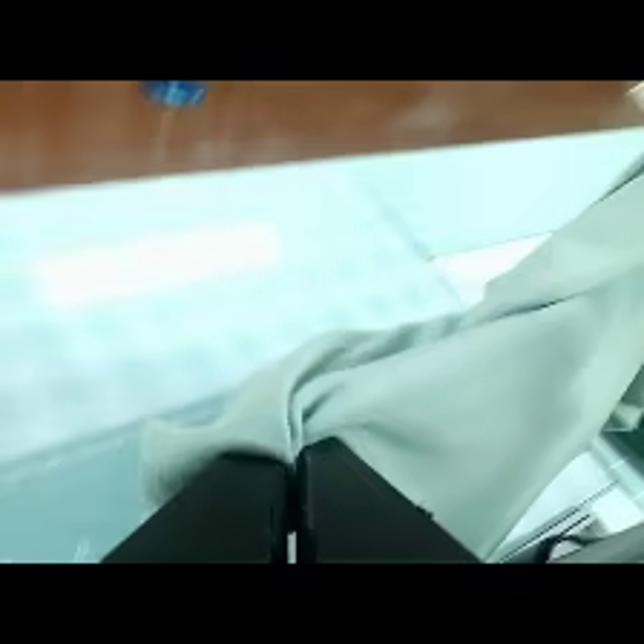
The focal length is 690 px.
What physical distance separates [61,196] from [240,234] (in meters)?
0.247

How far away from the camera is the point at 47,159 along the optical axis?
3.081ft

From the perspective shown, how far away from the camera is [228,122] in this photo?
1.135 m

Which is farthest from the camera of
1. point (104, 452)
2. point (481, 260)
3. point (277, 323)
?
point (481, 260)

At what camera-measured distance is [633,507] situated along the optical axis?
0.925 meters

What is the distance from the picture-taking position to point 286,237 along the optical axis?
1.029 m

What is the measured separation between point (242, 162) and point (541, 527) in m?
0.683

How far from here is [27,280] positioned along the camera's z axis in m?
0.814

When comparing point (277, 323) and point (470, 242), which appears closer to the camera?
point (277, 323)

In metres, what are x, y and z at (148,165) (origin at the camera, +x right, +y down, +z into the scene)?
(-0.221, -0.244, 1.005)

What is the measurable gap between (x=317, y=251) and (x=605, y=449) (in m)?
0.500

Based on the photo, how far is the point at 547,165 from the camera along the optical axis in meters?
1.474

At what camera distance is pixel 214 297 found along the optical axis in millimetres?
902

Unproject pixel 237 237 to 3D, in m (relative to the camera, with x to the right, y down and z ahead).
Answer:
(-0.090, -0.138, 0.992)

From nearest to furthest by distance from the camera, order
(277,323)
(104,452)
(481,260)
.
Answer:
(104,452), (277,323), (481,260)

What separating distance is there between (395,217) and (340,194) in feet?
0.328

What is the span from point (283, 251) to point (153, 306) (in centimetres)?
23.4

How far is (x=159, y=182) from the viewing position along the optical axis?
1003 mm

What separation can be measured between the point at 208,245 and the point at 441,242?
0.414m

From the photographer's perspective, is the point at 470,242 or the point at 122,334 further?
the point at 470,242

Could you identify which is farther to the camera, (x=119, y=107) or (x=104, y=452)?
(x=119, y=107)

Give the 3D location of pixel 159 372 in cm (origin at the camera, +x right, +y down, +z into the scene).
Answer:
(-16.1, 4.5, 79.5)

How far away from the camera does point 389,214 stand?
1.159 metres
